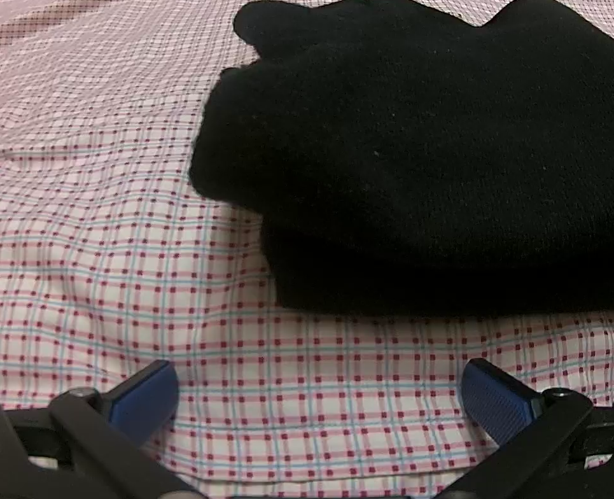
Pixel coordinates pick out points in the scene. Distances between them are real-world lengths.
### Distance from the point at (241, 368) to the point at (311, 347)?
2.3 cm

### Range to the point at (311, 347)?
14.6 cm

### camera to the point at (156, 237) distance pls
16.6 cm

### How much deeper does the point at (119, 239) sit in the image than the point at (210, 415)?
2.8 cm

